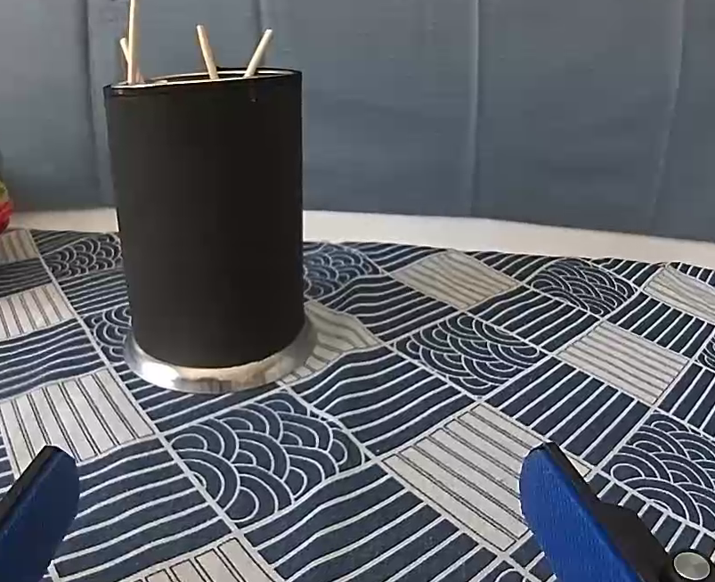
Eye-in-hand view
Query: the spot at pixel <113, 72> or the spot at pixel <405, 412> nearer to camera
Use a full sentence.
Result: Of the two, the spot at pixel <113, 72> and the spot at pixel <405, 412>, the one nearest the camera is the spot at pixel <405, 412>.
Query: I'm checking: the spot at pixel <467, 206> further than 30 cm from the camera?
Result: Yes
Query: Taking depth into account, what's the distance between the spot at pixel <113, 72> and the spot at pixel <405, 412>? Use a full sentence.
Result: Measured point to point, the spot at pixel <113, 72> and the spot at pixel <405, 412> are 46.6 cm apart.
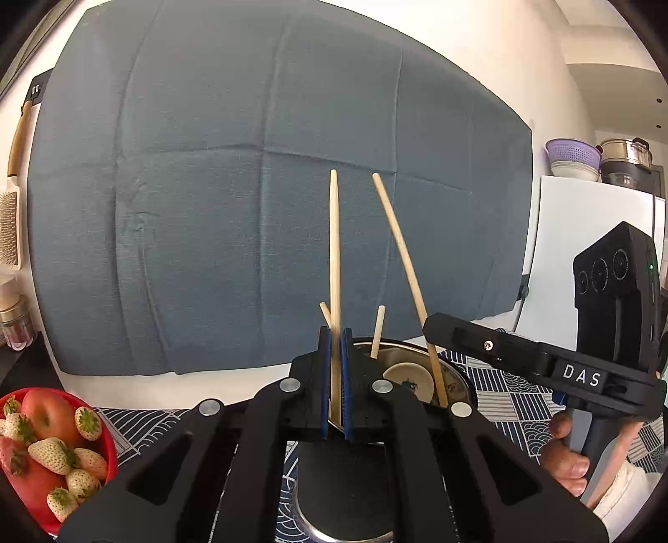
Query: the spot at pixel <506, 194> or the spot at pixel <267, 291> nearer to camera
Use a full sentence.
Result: Of the two, the spot at pixel <506, 194> and the spot at pixel <267, 291>, the one nearest the camera is the spot at pixel <267, 291>.
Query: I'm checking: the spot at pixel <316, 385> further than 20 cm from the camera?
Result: No
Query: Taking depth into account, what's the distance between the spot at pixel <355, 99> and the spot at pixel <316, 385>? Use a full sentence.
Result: Measured point to point, the spot at pixel <355, 99> and the spot at pixel <316, 385> are 38.2 cm apart.
